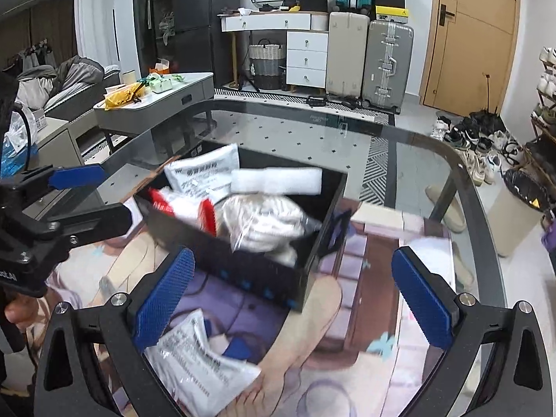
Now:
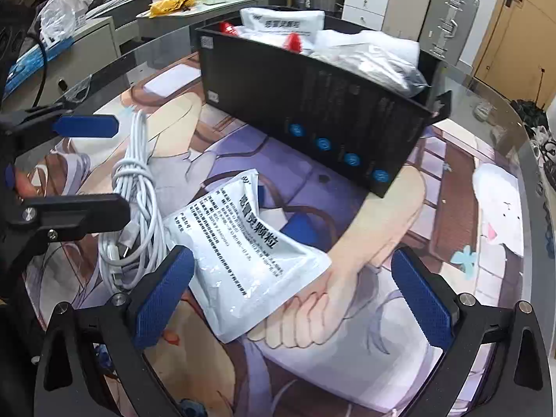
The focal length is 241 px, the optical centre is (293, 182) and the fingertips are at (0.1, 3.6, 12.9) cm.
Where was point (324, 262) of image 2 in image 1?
[255, 372]
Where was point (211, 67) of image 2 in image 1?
[150, 224]
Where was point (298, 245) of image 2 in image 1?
[235, 364]
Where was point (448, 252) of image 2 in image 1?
[364, 343]
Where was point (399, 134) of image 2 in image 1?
[289, 284]
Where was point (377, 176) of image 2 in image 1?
[289, 302]
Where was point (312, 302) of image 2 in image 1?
[254, 394]
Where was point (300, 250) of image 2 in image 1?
[236, 367]
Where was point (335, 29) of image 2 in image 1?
[246, 163]
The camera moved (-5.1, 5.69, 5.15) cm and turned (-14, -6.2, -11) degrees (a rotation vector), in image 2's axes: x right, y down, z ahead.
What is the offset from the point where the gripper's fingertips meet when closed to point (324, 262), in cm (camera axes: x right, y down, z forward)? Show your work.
Same point in image 1: (255, 372)
Lens distortion: too large to triangulate
Depth by eye ≈ 11.7 cm
Right of the camera ≈ 1.6 cm
Down from the camera ≈ 4.1 cm
From the fingertips = (right, down, depth) - fingertips = (1.6, 4.1, 11.7) - (0.1, 3.6, 12.9) = (1.5, 0.5, -1.2) cm
Would the fingertips close on that exact spot? yes
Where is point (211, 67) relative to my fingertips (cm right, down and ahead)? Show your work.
Same point in image 1: (150, 224)
Lens distortion: too large to triangulate
Depth by eye ≈ 17.0 cm
Right of the camera ≈ -6.6 cm
Down from the camera ≈ -9.2 cm
From the fingertips = (right, down, depth) - fingertips = (-6.6, -9.2, 17.0) - (0.1, 3.6, 12.9) = (-6.7, -12.8, 4.1) cm
Would the fingertips close on that exact spot? no
